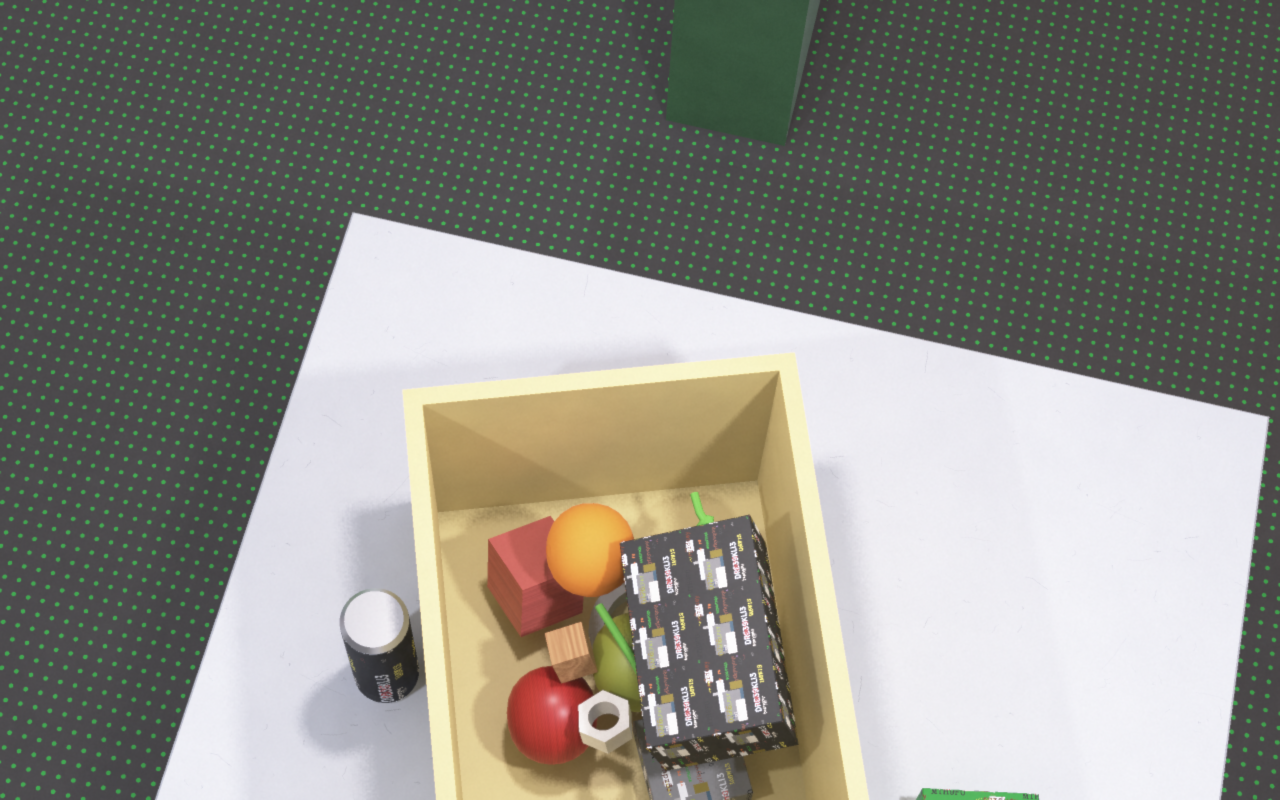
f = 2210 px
> I'd like the distance from the camera to the can at (380,645). Measure in meters.
about 1.67 metres
> How far into the scene is the spot at (906,606), counting from the camera in meters?
about 1.84 metres
> Camera distance of the nut at (601,708) in meters?
about 1.71 metres
> What is the depth value of the block at (528,579) in meters?
about 1.74 metres
> depth from camera for the spot at (490,448)
Measure in meters.
about 1.75 metres
> Depth reading at the spot at (279,3) in meters?
about 2.91 metres
